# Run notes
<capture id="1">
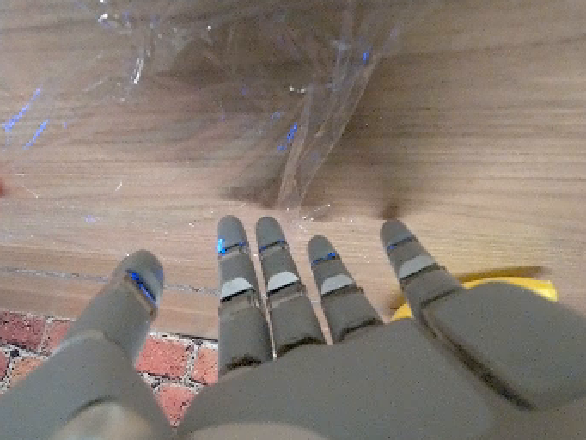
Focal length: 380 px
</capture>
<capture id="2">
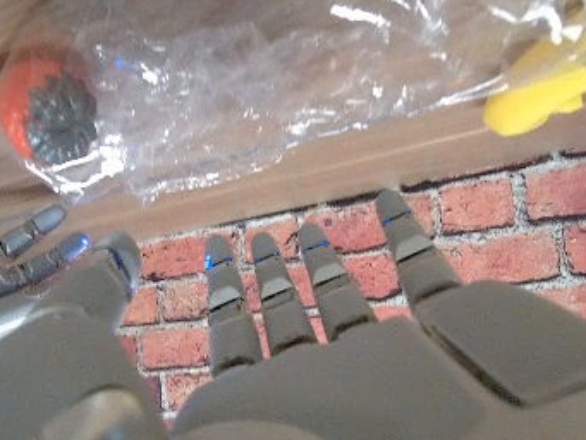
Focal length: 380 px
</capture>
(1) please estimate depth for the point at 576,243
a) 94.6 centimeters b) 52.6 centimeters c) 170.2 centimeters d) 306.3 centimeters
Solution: b
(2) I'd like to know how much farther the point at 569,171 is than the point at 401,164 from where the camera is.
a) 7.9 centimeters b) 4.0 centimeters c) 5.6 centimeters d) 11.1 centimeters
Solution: a
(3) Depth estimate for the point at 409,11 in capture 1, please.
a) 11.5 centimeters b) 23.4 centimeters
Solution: a
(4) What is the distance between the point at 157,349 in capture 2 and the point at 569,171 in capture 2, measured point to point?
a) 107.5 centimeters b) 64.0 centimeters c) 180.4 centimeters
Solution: b
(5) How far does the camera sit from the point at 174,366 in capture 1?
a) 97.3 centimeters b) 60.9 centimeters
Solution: b
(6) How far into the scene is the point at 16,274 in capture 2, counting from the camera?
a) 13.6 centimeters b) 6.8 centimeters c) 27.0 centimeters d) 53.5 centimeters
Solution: c
